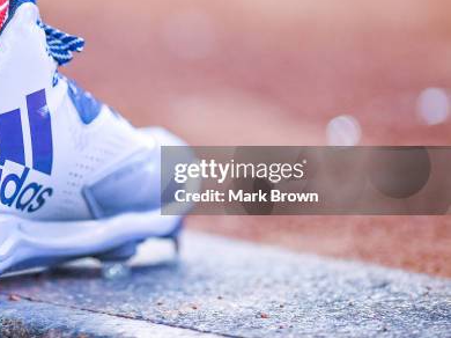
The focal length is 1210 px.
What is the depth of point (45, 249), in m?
0.90
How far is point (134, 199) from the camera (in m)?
0.97
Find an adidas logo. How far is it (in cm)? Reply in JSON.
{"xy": [8, 151], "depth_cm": 84.0}
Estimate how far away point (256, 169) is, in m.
1.16
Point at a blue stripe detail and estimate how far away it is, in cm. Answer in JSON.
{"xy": [41, 131], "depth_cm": 86.1}
